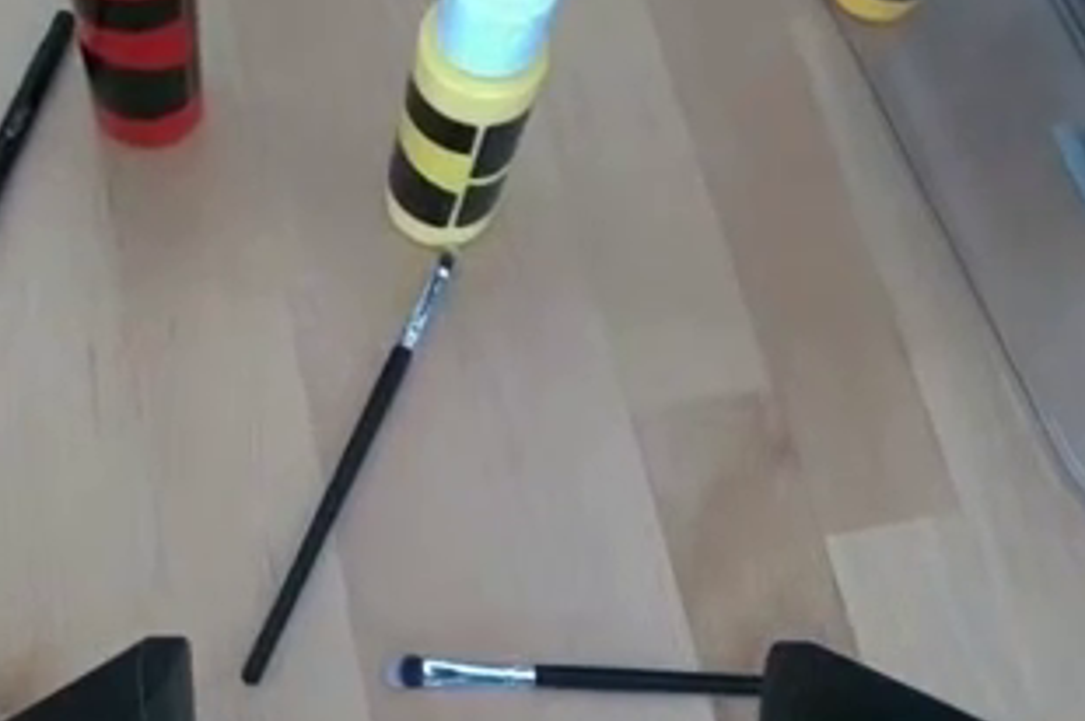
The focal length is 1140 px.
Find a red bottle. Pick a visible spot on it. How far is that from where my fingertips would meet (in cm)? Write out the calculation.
Where the fingertips would meet: at (494, 688), depth ~ 10.9 cm
Red bottle: at (159, 96), depth ~ 32.5 cm
Forward = object depth - fingertip depth = 32.5 - 10.9 = 21.6 cm
Right of the fingertips ~ -7.5 cm
Down from the fingertips ~ -13.3 cm
Total distance = sqrt(forward**2 + right**2 + down**2) = sqrt(21.6**2 + (-7.5)**2 + (-13.3)**2) = 26.5 cm
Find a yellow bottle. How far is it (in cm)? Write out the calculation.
Pixel: (484, 29)
Edges: (410, 74), (530, 101)
Span in pixels = sqrt((530 - 410)**2 + (101 - 74)**2) = 123 px
True span ~ 3.1 cm
Depth = focal length * true span / span in pixels = 1140 * 3.1 / 123 = 28.7 cm
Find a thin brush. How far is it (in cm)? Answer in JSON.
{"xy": [446, 260], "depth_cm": 34.4}
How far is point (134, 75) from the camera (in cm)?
31.5
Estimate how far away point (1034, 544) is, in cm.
33.9
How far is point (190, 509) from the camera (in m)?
0.314
